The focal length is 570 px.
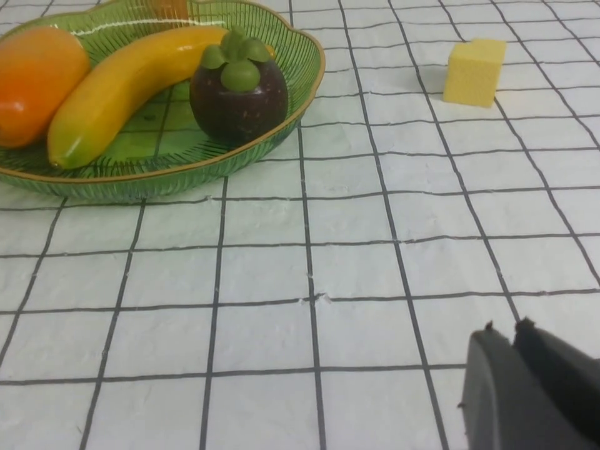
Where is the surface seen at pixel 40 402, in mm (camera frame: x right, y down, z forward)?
(-111, 76, 241)

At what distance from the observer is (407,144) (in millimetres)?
382

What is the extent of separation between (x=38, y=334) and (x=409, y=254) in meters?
0.191

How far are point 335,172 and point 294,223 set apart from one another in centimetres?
5.4

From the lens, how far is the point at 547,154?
37.0cm

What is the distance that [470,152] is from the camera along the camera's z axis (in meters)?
0.374

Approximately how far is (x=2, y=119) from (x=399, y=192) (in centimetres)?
24.5

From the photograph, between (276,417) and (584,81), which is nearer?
(276,417)

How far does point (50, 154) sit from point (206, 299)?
145 millimetres

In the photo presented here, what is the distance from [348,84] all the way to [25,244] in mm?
262

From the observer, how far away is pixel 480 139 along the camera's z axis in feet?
1.264

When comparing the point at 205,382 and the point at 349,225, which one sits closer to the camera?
the point at 205,382

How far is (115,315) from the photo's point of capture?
276mm

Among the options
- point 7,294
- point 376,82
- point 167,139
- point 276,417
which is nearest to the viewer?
point 276,417

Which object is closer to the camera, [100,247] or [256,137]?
[100,247]

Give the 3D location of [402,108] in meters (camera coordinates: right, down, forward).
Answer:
(0.074, -0.085, 0.417)

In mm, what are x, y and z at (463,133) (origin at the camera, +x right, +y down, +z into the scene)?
(111, -62, 391)

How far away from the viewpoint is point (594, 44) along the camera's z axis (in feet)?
1.593

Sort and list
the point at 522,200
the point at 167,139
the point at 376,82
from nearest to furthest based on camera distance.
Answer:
the point at 522,200 → the point at 167,139 → the point at 376,82

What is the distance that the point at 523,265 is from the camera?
298 mm

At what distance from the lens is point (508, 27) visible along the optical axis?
0.516 metres

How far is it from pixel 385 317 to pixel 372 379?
35 mm

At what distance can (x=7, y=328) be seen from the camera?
271 millimetres
